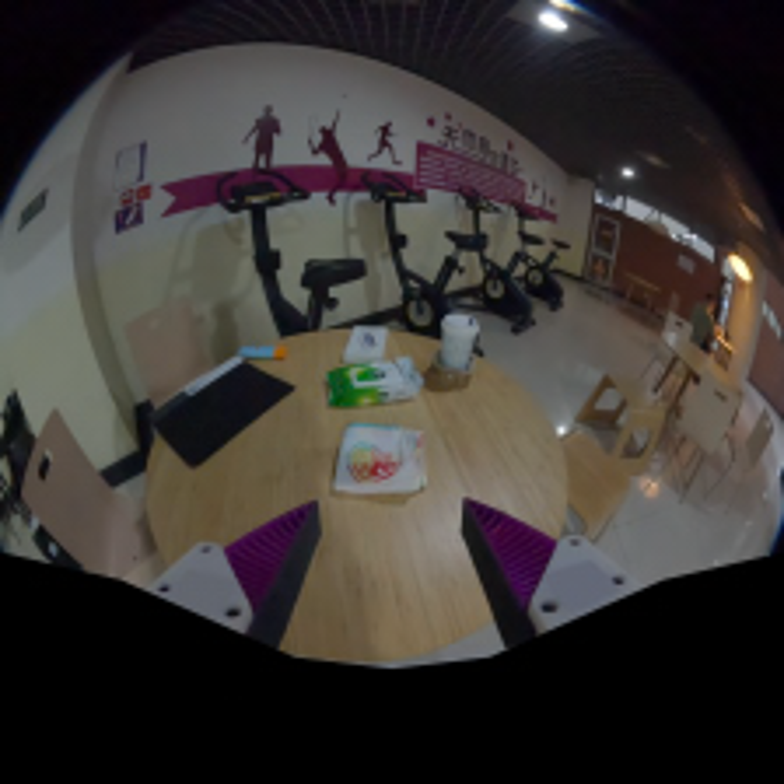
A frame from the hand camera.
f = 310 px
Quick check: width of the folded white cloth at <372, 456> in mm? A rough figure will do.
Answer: Approximately 147 millimetres.
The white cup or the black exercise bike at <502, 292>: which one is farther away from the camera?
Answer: The black exercise bike.
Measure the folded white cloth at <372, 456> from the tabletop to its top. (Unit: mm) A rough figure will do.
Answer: Approximately 33 millimetres.
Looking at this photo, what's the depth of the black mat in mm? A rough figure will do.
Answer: Approximately 571 millimetres.
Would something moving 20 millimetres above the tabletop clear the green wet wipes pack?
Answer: No.
